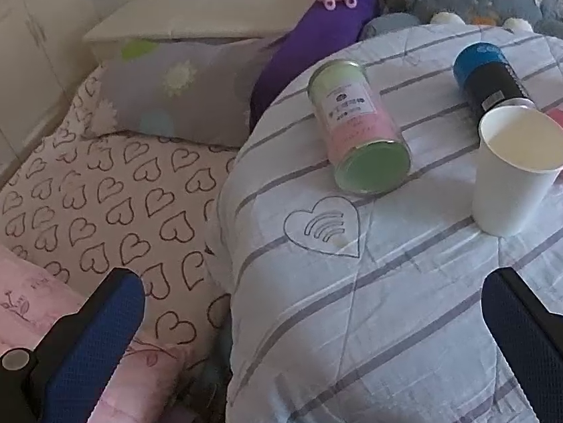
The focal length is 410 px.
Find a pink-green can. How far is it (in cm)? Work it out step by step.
Position in the image: (369, 155)
Opposite edges: (323, 137), (389, 116)
Span in pixels = sqrt((389 - 323)**2 + (137 - 116)**2) = 69 px
Actual span ~ 5.8 cm
Depth = focal length * actual span / span in pixels = 410 * 5.8 / 69 = 34.5 cm
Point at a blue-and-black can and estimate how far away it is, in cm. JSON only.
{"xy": [488, 82], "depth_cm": 37.4}
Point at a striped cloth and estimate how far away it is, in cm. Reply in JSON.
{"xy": [365, 351], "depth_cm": 25.4}
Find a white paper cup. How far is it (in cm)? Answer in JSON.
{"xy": [525, 149], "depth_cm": 26.0}
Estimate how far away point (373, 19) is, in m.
0.995
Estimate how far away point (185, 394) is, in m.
0.600
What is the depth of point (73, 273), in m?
0.829
